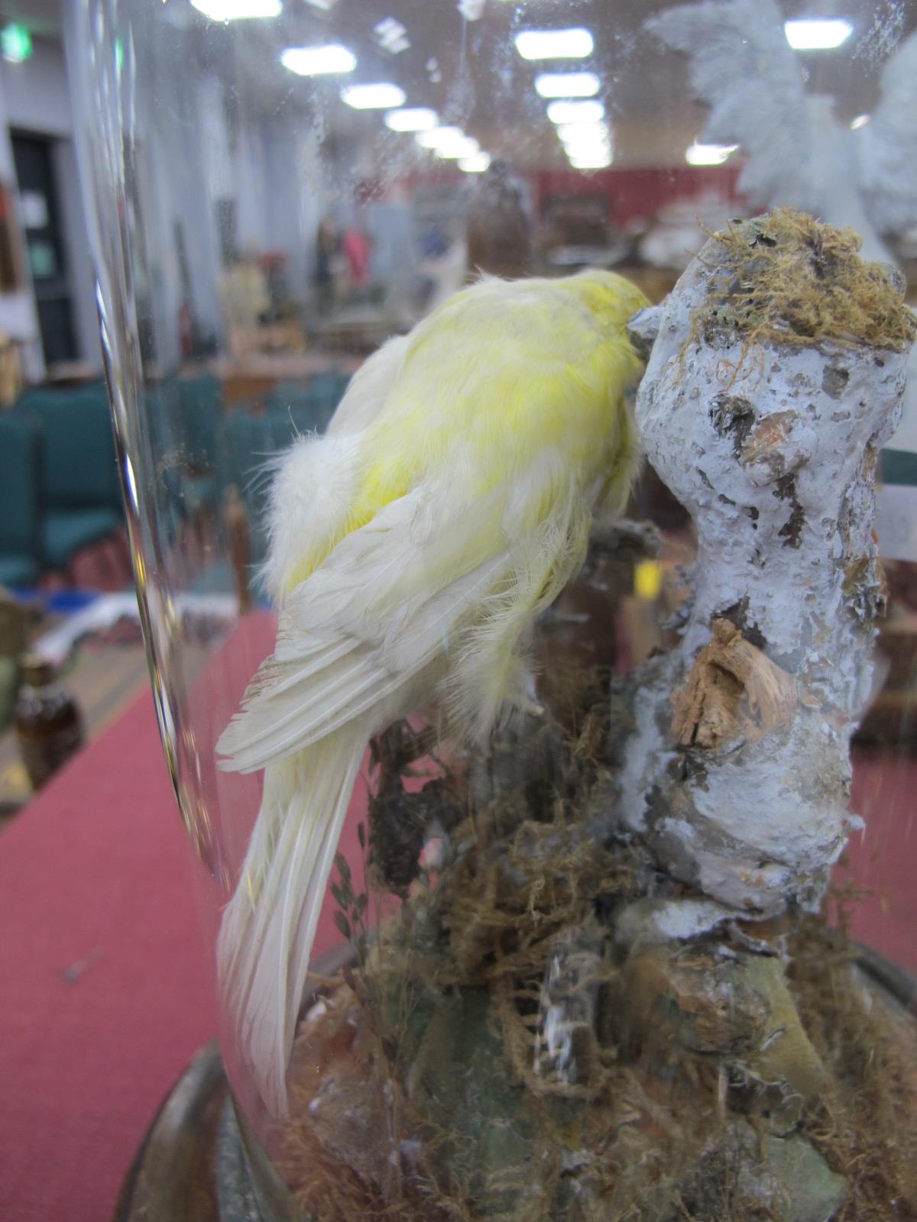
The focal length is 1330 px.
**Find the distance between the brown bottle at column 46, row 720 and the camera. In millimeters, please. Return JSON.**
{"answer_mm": 1853}

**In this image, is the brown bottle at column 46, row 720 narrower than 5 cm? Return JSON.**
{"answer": false}

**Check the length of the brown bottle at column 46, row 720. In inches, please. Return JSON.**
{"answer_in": 7}

